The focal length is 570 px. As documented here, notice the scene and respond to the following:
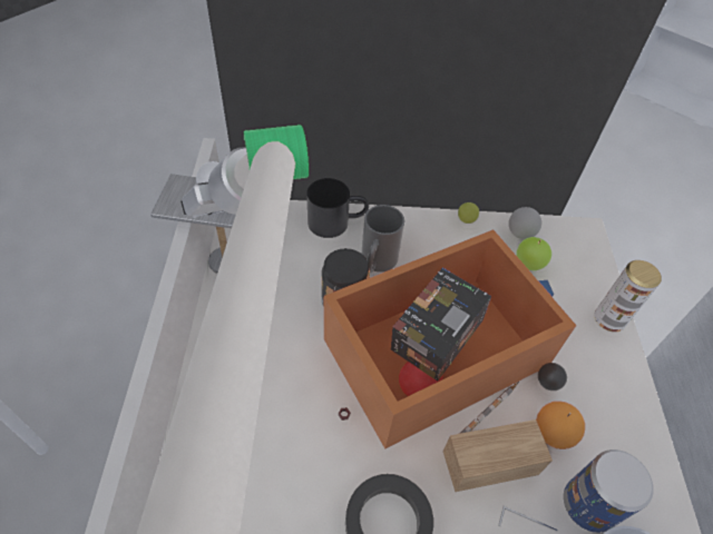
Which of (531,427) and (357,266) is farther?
(357,266)

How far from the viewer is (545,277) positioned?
101.3 cm

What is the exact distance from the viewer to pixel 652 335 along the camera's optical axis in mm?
1749

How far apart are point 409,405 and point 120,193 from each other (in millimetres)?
1614

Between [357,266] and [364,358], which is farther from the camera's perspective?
[357,266]

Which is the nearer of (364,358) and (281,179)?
(281,179)

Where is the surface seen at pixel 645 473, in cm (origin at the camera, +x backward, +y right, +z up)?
(-69.5, 35.1, -25.1)

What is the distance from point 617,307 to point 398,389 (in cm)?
37.0

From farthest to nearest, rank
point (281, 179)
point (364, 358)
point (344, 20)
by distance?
point (344, 20), point (364, 358), point (281, 179)

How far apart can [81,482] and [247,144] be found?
1.201 m

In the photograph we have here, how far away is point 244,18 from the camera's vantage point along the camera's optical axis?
3.243ft

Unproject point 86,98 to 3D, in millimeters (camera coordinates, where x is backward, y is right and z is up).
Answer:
(-2306, -1088, 680)

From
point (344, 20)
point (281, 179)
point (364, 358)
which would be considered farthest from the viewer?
point (344, 20)

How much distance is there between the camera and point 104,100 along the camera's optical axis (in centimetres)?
230.4

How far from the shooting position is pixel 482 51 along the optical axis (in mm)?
1024

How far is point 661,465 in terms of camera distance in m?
0.815

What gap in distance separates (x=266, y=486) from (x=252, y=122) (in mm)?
716

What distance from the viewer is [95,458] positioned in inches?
56.55

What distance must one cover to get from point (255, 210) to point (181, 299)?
1.482 feet

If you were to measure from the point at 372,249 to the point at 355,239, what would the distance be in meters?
0.126

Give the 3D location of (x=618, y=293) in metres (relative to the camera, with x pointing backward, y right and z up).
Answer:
(-0.885, 0.405, -0.040)

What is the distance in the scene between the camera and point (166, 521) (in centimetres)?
22.2

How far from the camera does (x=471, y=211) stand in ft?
3.451
